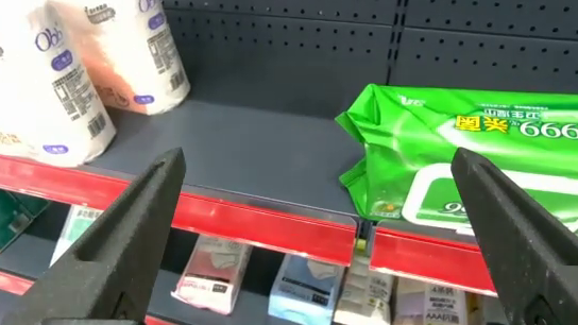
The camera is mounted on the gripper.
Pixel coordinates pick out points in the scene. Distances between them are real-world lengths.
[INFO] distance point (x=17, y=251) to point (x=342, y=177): 30.7 inches
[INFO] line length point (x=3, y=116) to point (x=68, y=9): 4.4 inches
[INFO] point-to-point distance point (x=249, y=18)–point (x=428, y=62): 10.1 inches
